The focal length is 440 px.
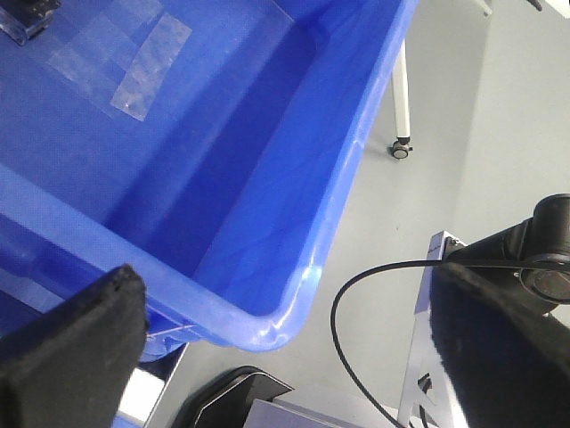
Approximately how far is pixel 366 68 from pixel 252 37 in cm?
20.0

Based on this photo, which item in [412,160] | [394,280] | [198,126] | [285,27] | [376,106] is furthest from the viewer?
[412,160]

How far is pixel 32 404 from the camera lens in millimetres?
61

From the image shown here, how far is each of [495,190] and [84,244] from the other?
77.71 inches

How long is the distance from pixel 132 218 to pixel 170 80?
14.1 cm

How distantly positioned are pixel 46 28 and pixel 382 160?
139.2cm

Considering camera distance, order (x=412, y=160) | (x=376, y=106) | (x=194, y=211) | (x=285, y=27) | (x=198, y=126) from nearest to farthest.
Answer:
(x=376, y=106)
(x=194, y=211)
(x=198, y=126)
(x=285, y=27)
(x=412, y=160)

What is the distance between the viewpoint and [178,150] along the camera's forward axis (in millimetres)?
388

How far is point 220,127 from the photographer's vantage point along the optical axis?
0.420 m

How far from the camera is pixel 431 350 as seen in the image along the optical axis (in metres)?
0.493

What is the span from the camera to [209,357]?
95.8 cm

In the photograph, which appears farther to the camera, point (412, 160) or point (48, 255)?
point (412, 160)

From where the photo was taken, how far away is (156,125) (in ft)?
1.264

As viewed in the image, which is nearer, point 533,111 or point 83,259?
point 83,259

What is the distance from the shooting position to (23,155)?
1.024ft

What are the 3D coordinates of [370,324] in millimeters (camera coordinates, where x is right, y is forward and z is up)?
(252, 1298, -384)

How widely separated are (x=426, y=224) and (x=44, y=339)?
1.644 metres

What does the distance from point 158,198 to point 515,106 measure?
90.09 inches

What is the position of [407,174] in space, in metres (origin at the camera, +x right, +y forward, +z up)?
(0.464, 1.666, 0.076)

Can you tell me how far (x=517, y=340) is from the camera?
7.8 centimetres

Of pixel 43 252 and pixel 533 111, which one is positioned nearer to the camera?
pixel 43 252

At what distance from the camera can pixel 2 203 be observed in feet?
0.507

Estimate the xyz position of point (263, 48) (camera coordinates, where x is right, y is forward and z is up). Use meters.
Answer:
(-0.025, 0.487, 0.162)
